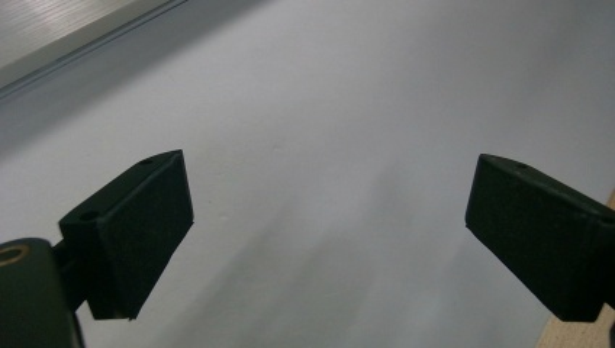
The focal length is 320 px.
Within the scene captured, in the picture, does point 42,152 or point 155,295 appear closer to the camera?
point 155,295

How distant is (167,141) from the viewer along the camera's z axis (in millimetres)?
159

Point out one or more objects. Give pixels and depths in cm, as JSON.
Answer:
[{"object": "bare white mat", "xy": [312, 109], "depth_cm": 17.0}]

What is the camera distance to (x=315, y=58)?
7.48 inches

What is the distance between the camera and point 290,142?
0.16 meters

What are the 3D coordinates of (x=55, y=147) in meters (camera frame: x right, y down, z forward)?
(-0.126, -0.014, 0.157)

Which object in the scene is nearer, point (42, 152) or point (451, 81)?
point (42, 152)

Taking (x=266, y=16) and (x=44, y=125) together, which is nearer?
(x=44, y=125)

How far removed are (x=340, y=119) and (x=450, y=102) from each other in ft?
0.21

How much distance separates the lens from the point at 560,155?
15.5 cm

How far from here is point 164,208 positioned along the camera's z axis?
0.279 ft

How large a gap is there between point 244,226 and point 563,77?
7.90 inches

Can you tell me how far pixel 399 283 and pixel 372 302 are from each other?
0.01 m

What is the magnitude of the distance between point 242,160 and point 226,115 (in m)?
0.03

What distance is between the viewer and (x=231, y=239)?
132 mm

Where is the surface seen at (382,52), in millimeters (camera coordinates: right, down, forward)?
(46, -75, 193)

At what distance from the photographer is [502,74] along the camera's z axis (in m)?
0.18

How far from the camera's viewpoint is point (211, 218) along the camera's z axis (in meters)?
0.14
